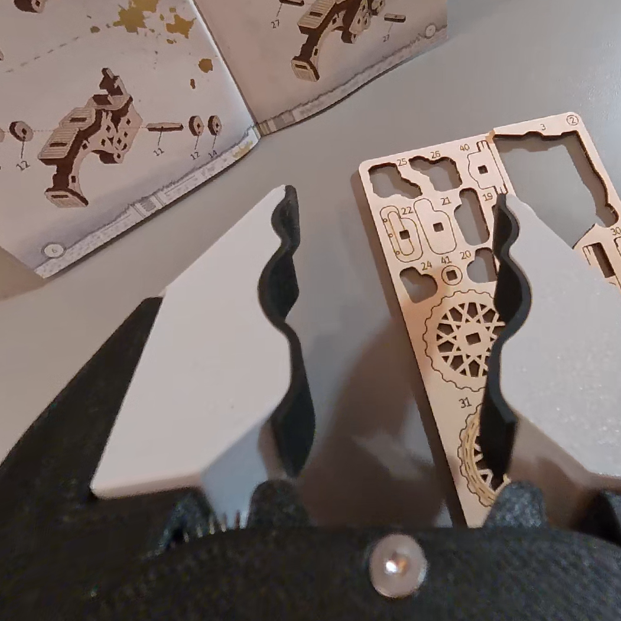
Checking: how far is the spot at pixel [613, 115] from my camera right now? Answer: 16.3 centimeters.
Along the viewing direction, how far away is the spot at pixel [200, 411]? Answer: 7.8 centimeters.
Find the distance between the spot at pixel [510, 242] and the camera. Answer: 11.1 centimeters.
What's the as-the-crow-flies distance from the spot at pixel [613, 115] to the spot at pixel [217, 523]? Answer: 19.3 centimeters.
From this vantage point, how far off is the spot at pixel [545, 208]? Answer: 16.0 centimeters.
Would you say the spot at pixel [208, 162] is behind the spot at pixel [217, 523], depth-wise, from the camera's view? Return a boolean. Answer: True
